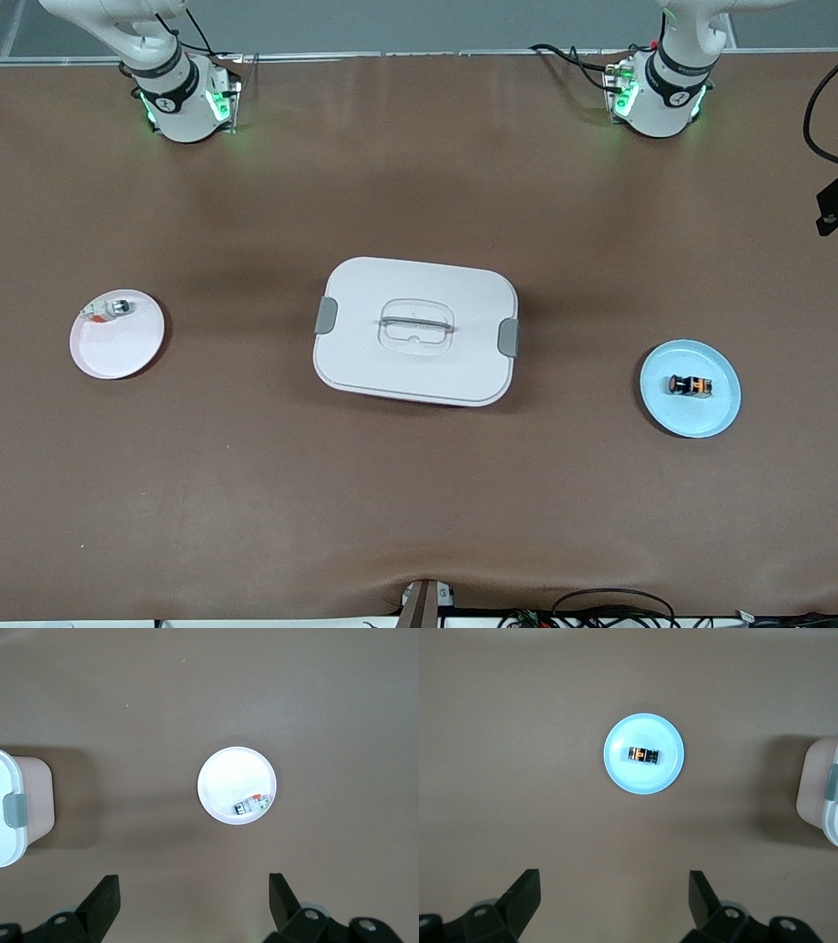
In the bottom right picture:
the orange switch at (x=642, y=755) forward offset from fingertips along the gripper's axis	418 millimetres.
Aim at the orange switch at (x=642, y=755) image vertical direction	Up.
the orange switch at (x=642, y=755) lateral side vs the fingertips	Right.
